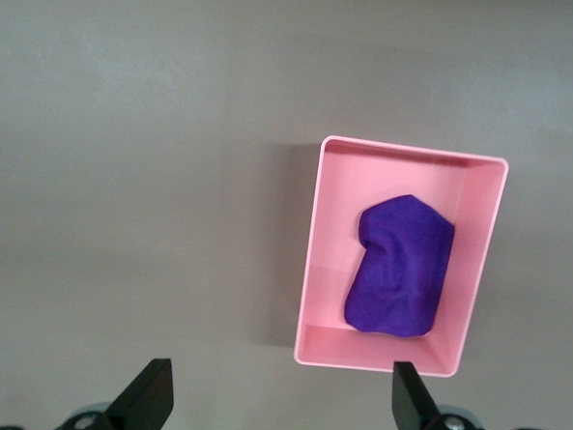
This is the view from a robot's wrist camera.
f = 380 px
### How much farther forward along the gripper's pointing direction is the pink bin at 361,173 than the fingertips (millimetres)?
Around 422 mm forward.

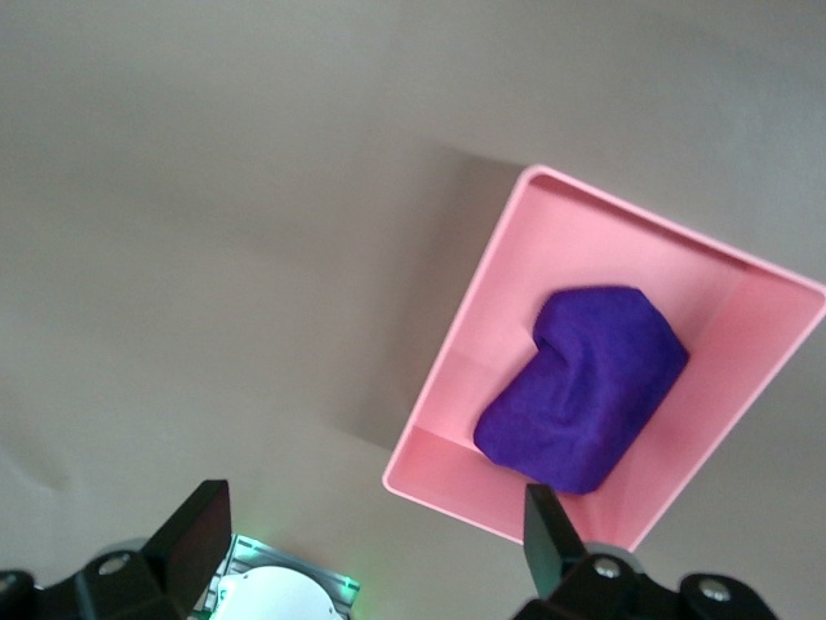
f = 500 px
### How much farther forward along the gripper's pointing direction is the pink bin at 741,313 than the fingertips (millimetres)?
Around 275 mm forward.

